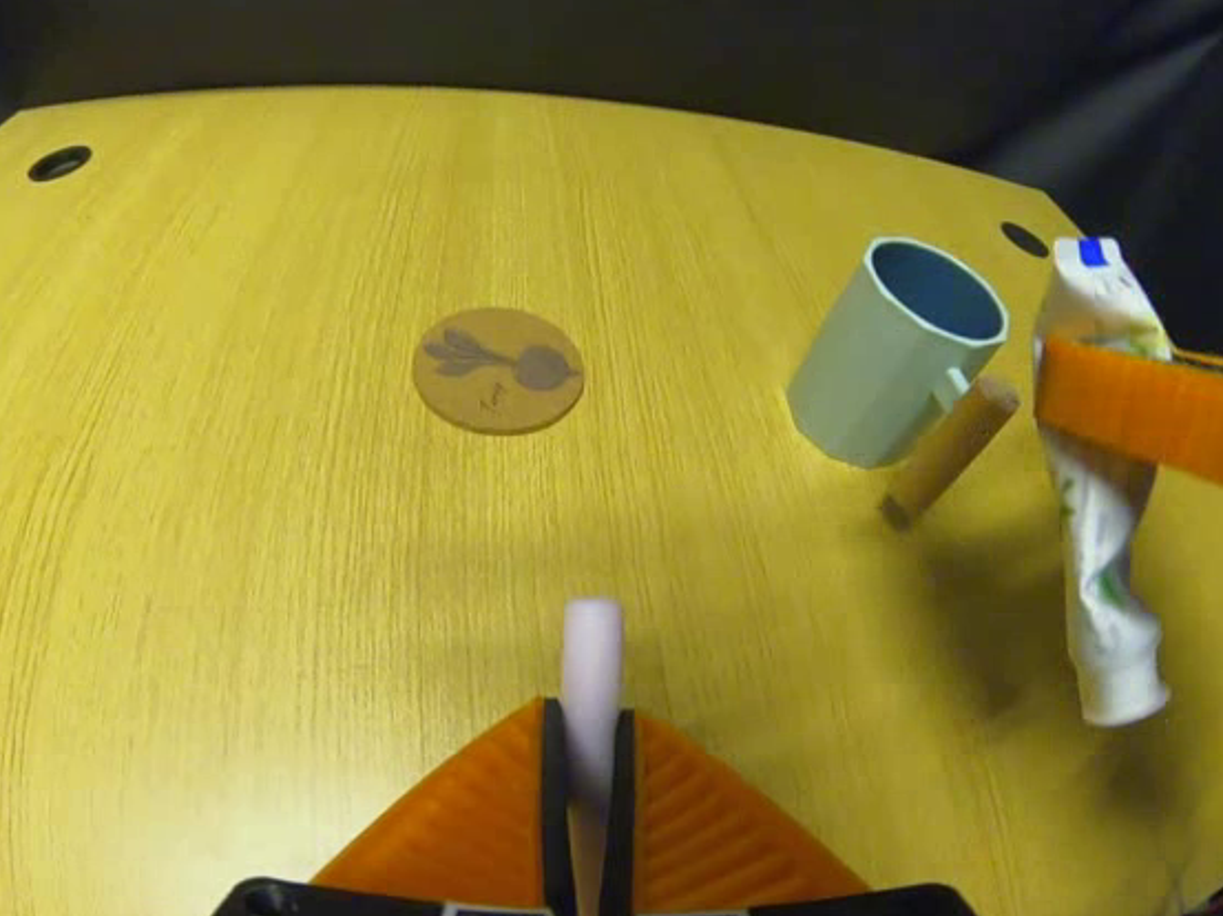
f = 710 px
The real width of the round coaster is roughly 3 inches.
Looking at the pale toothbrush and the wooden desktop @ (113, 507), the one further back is the wooden desktop.
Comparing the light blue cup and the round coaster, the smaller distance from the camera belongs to the light blue cup.
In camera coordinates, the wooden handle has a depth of 11 inches.
